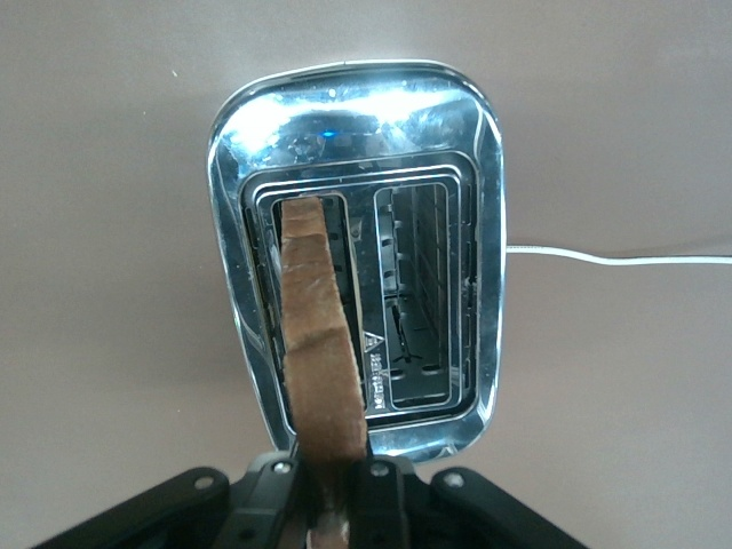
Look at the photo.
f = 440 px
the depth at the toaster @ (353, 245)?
232 millimetres
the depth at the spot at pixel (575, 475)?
568 millimetres
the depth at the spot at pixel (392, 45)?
360 millimetres
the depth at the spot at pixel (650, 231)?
444 millimetres
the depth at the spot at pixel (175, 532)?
102 millimetres
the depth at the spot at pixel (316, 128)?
204 millimetres
